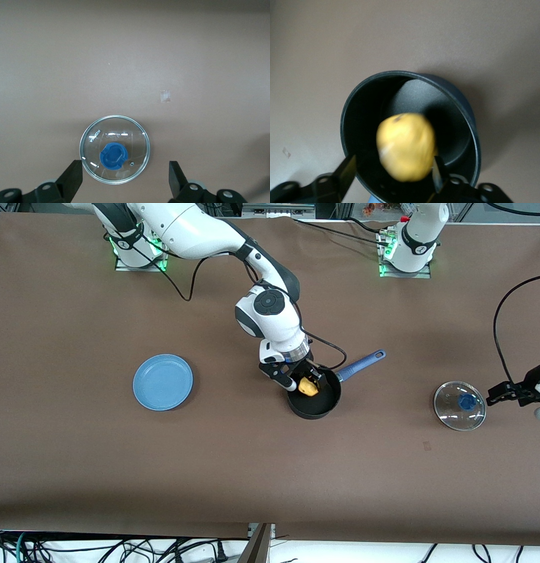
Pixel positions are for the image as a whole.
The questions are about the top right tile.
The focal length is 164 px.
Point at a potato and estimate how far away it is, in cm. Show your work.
Pixel: (405, 146)
Edges: (403, 113), (409, 181)
Size in pixels = √((409 - 403)² + (181 - 113)²) = 68 px
Physical size ≈ 7.6 cm
Depth = focal length · physical size / size in pixels = 164 · 7.6 / 68 = 18.3 cm
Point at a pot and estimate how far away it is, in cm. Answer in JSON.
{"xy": [350, 110], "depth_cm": 21.2}
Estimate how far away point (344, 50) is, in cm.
30.5
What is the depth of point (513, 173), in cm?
22.2
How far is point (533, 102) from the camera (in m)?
0.197
